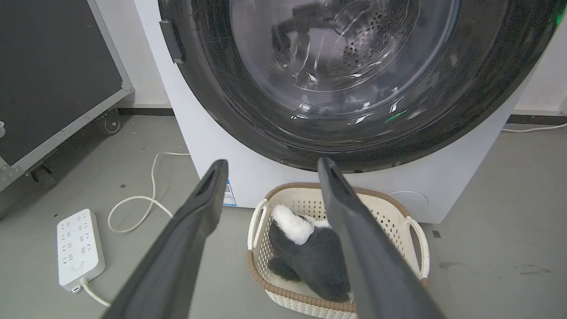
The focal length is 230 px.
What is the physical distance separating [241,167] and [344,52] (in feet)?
1.051

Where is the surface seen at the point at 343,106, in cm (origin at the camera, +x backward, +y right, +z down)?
(-40.6, 10.8, -9.5)

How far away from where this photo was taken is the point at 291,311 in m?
0.456

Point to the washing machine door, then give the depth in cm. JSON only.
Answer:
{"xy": [487, 89], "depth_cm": 28.9}

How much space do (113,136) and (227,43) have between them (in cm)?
101.8

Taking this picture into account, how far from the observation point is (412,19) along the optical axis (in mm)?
316

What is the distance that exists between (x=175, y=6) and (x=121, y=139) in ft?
3.114

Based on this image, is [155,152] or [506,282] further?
[155,152]

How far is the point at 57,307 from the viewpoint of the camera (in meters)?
0.480

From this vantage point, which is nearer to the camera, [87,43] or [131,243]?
[131,243]

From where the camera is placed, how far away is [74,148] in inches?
38.92

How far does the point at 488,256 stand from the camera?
514mm

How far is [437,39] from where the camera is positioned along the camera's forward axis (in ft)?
1.029

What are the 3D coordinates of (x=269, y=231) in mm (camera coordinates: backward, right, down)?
(-494, -32, 158)

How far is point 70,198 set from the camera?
29.50 inches

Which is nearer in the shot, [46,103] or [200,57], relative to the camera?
[200,57]

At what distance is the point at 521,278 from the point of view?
472mm

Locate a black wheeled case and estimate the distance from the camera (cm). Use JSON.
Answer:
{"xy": [42, 61], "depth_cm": 68.4}

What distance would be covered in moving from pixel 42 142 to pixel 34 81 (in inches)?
7.97
